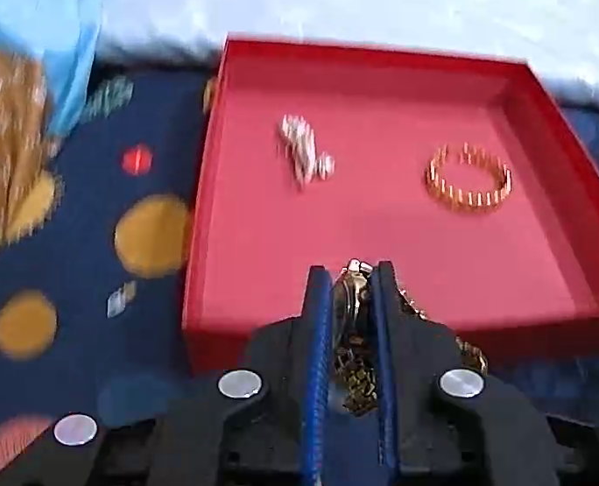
1. Guess how far the spot at pixel x=66, y=127 is from the lens. Tell me briefly.
Around 366 millimeters.
2. Guess how far the spot at pixel x=507, y=266 is from the lens. Tell me briefly.
Around 312 millimeters.
3. Guess how far the spot at pixel x=447, y=237 is from the lens. Tell me briefly.
Around 324 millimeters.
4. Guess how far the spot at pixel x=570, y=295 is from the lens. Tell me briefly.
Around 298 millimeters.
5. Guess how far the spot at pixel x=210, y=412 is from the lens. Tell me briefly.
Around 73 millimeters.
6. Guess how far the spot at pixel x=57, y=312 is from the lens. Tell me briefly.
Around 264 millimeters.
